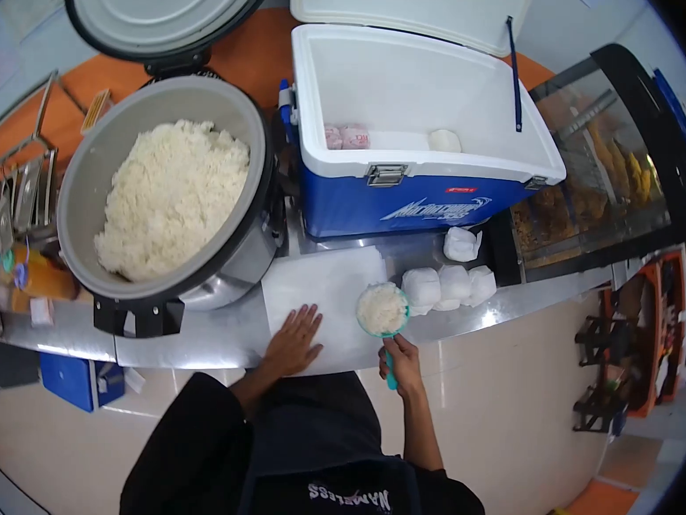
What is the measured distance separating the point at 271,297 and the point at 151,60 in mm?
543

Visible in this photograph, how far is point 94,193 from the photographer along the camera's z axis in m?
0.318

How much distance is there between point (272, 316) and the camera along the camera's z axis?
57.8cm

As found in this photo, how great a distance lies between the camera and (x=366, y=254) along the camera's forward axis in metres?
0.634

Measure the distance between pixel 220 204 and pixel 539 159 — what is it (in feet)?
2.024

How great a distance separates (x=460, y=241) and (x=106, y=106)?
3.281ft

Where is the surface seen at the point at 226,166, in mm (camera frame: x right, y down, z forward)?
(-189, -150, 399)

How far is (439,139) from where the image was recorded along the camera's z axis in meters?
0.658

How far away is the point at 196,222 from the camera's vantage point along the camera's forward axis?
14.84 inches

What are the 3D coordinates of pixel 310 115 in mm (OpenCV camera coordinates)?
(-37, -175, 300)

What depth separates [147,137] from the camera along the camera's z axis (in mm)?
381

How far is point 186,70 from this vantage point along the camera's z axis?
1.034 ft

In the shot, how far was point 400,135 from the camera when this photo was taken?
0.682 meters

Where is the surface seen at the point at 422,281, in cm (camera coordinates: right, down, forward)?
(17.3, 5.1, 56.7)

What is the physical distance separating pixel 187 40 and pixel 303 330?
1.993ft

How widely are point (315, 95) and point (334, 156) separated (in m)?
0.105

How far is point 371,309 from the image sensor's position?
47.8cm

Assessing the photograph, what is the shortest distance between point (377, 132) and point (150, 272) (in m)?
0.629
